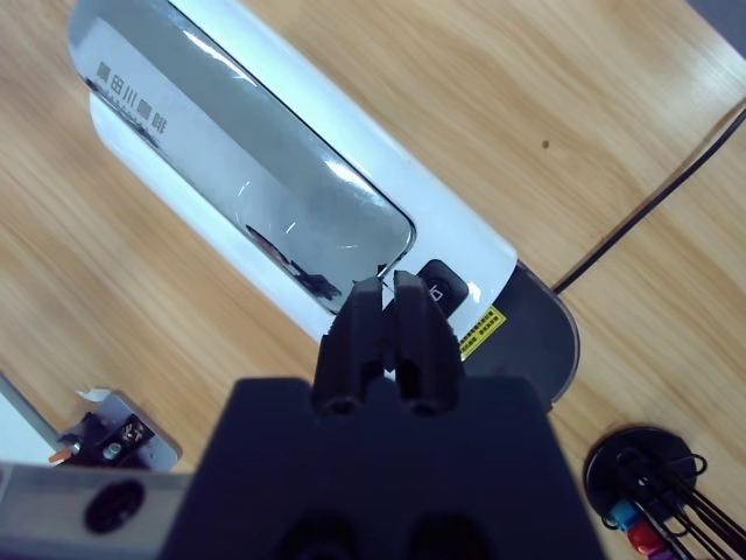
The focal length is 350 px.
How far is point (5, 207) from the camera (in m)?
0.391
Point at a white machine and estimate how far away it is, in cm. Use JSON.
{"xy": [222, 117], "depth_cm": 13.9}
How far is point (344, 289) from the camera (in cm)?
14.0
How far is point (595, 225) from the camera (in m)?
0.332
